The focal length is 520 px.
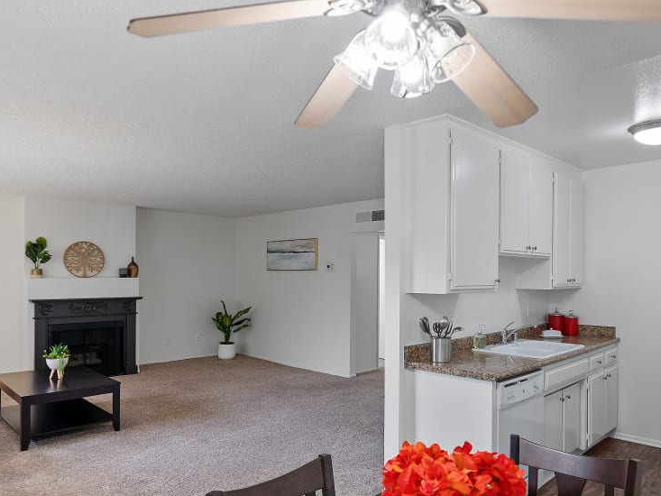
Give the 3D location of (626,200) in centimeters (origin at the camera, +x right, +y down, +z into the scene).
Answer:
(250, -40, 425)

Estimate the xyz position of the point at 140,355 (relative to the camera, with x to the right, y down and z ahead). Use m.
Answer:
(-2.78, 1.59, 7.91)

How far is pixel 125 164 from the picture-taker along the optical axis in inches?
182

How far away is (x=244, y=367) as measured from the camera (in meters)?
7.66

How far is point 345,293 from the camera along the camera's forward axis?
7054 mm

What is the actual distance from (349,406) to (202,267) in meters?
4.17

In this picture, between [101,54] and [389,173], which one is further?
[389,173]

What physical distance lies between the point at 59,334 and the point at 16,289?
76 centimetres

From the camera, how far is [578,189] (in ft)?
14.5

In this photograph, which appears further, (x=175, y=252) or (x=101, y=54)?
(x=175, y=252)

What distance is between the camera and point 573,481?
1.57 metres

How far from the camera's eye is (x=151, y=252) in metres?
8.09

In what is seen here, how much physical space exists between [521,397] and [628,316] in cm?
188

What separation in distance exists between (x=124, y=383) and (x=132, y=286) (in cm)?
144

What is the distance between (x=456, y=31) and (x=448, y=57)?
7 centimetres

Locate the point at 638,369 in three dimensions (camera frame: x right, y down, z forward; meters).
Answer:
(2.53, 1.00, 4.13)

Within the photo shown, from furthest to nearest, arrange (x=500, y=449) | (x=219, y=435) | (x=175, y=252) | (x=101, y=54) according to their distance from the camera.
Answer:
(x=175, y=252), (x=219, y=435), (x=500, y=449), (x=101, y=54)

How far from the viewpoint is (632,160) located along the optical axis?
409 cm

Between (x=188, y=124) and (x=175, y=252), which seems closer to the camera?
(x=188, y=124)

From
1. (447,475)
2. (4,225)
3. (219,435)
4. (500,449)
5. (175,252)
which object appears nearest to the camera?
(447,475)

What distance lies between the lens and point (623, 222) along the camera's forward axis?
4258mm

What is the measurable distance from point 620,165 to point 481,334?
1.94 m

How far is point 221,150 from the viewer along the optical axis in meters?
4.02
